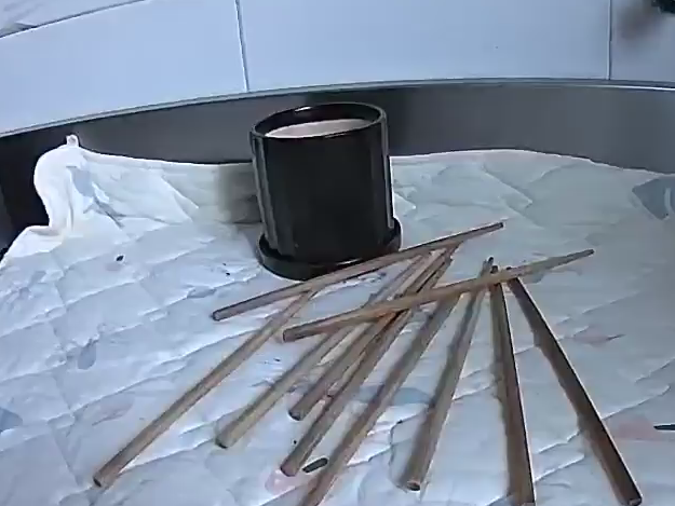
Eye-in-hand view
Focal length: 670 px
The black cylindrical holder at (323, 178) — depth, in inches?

17.8 inches

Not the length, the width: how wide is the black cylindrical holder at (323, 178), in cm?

9.7 centimeters

